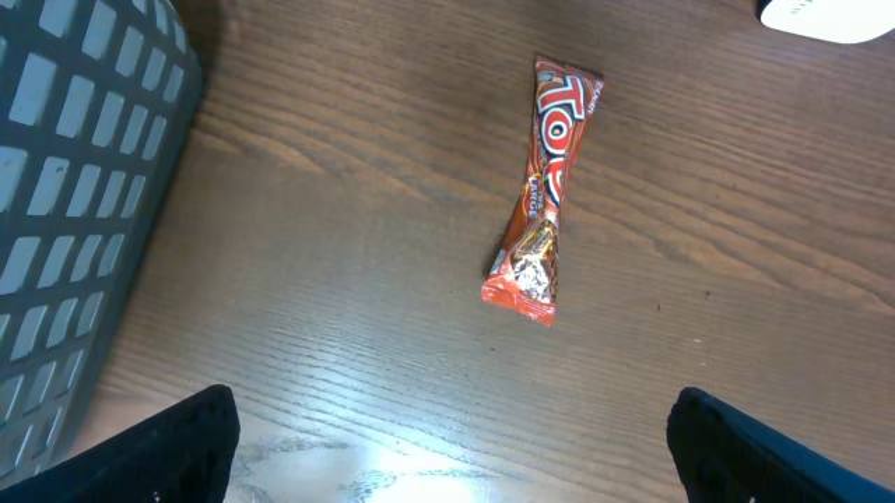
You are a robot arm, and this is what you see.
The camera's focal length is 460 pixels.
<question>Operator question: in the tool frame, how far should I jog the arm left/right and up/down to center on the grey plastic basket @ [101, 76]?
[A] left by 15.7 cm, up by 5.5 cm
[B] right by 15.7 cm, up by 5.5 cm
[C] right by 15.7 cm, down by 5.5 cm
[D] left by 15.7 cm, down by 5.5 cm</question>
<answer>[A] left by 15.7 cm, up by 5.5 cm</answer>
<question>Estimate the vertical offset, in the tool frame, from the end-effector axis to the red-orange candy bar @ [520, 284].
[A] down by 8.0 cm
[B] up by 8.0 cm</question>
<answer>[A] down by 8.0 cm</answer>
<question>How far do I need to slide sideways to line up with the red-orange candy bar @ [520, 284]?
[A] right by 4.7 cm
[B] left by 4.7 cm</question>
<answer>[A] right by 4.7 cm</answer>
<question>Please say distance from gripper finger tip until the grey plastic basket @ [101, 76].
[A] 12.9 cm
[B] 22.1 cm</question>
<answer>[B] 22.1 cm</answer>
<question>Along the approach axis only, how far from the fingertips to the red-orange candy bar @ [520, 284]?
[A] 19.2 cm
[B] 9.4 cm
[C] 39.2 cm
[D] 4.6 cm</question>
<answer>[A] 19.2 cm</answer>
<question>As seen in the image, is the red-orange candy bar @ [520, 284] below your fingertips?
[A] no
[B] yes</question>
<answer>[A] no</answer>
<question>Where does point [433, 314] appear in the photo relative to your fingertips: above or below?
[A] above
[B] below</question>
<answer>[A] above</answer>
